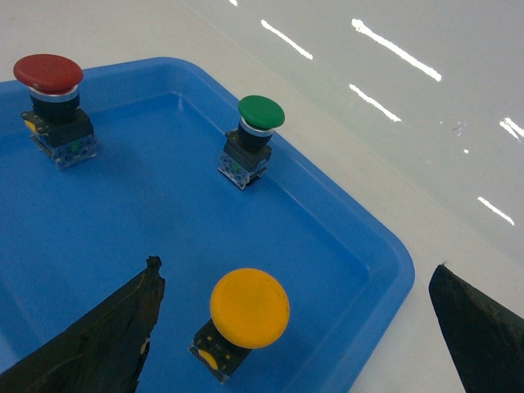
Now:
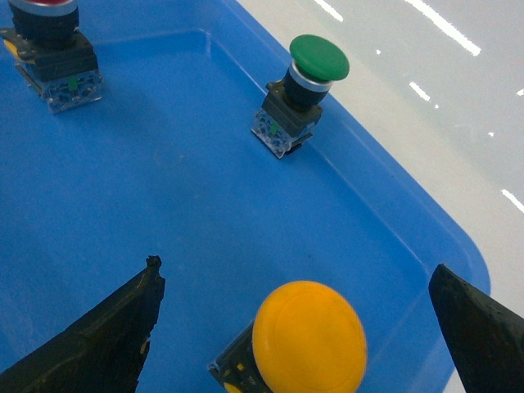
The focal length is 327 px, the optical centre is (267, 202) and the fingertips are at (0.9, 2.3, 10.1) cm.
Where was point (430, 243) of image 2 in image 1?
[368, 247]
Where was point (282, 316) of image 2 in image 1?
[228, 289]
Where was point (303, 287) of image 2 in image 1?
[244, 272]
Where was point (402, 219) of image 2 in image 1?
[344, 229]
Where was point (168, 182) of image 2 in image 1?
[153, 215]
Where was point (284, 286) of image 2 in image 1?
[231, 272]
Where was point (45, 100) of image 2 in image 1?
[54, 160]
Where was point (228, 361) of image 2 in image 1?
[200, 334]
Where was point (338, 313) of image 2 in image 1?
[268, 287]
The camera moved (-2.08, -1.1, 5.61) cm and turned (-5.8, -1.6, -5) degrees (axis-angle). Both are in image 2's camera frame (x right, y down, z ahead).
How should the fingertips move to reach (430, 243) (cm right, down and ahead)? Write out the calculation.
Same point in image 1: (368, 247)
Lens distortion: small
Corrected for the turn = (368, 247) rotated by (5.8, 1.6, 5) degrees = (374, 223)
Disparity in x = 374 - 430 = -56 px
Pixels from centre = 374 - 267 = 107 px
Depth = (focal length × move right - pixels from centre × move ahead) / disparity = (327 × (-2.08) - 107 × 5.61) / (-56) = (-680.16 - 600.27) / (-56) = -1280.43 / (-56) = 22.9 cm
Right of the camera = (x - centre x) × depth / focal length = (430 - 267) × 22.9 / 327 = 11.4 cm
Down from the camera = (y - centre y) × depth / focal length = (243 - 202) × 22.9 / 327 = 2.9 cm
From the fingertips = (right, down, depth) - fingertips = (11.4, 2.9, 22.9) - (0.9, 2.3, 10.1) = (10.5, 0.6, 12.8) cm
Is that point where the fingertips would close? no
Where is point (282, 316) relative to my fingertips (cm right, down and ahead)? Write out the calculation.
Same point in image 1: (228, 289)
Lens distortion: small
Corrected for the turn = (228, 289) rotated by (5.8, 1.6, 5) degrees = (232, 251)
Disparity in y = 251 - 316 = -65 px
Pixels from centre = 251 - 202 = 49 px
Depth = (focal length × move down - pixels from centre × move ahead) / disparity = (327 × (-1.1) - 49 × 5.61) / (-65) = (-359.7 - 274.89) / (-65) = -634.59 / (-65) = 9.8 cm
Right of the camera = (x - centre x) × depth / focal length = (282 - 267) × 9.8 / 327 = 0.4 cm
Down from the camera = (y - centre y) × depth / focal length = (316 - 202) × 9.8 / 327 = 3.4 cm
From the fingertips = (right, down, depth) - fingertips = (0.4, 3.4, 9.8) - (0.9, 2.3, 10.1) = (-0.5, 1.1, -0.3) cm
Is that point where the fingertips would close? yes
